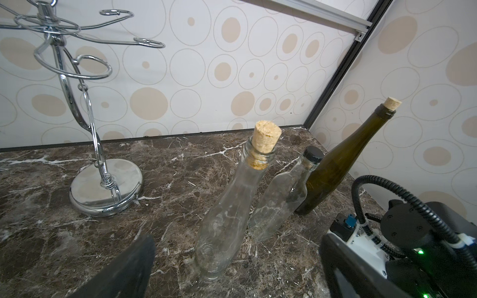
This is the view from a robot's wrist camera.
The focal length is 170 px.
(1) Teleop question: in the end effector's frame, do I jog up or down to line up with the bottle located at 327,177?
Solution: Shift down.
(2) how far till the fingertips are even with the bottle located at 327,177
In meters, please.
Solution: 0.264 meters in the pointing direction.
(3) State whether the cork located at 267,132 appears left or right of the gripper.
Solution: Pretty sure it's right.
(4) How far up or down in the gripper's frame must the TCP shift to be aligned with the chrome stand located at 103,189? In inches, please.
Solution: It's 6.4 inches down in the gripper's frame.
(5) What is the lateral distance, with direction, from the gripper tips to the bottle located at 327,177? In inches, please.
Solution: 8.5 inches right, approximately.
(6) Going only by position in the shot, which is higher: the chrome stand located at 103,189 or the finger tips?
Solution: In the shot, the chrome stand located at 103,189 appears higher than the finger tips.
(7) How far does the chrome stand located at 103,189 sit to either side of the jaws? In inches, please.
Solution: Estimate: 12.0 inches left.
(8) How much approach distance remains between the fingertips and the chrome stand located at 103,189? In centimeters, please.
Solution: About 23.8 centimeters, forward only.
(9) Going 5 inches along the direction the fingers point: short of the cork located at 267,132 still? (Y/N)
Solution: N
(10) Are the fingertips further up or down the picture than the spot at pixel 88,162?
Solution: The fingertips are further down in the picture.
